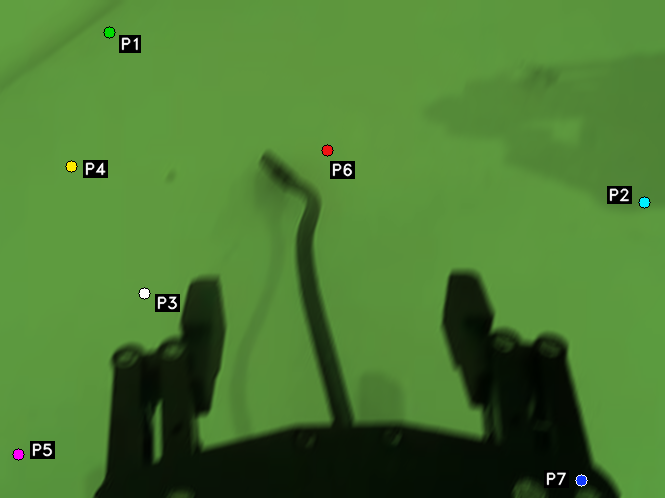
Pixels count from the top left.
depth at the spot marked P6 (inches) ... 11
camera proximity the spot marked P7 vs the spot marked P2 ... spot marked P7
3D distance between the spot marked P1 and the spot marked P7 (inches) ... 16
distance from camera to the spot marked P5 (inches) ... 8
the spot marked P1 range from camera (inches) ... 16
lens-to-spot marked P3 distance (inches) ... 10
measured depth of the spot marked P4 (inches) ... 12
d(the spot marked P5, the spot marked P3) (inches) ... 3
